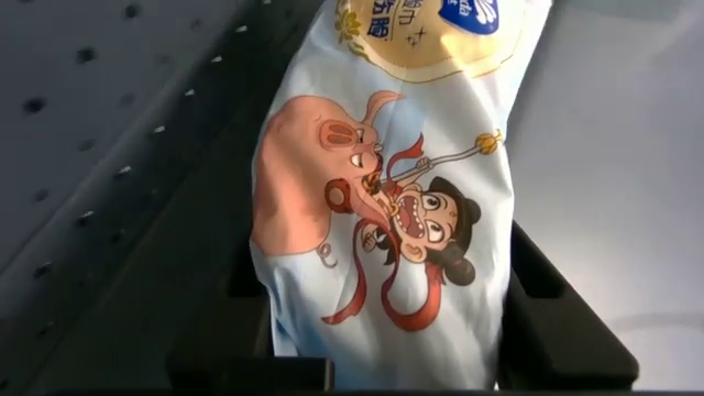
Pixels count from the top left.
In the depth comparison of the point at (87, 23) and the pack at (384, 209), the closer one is the pack at (384, 209).
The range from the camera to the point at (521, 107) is 0.232 m.
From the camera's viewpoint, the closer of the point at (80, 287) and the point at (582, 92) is the point at (80, 287).
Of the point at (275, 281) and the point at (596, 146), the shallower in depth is the point at (275, 281).
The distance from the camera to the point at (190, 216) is 0.220 m.
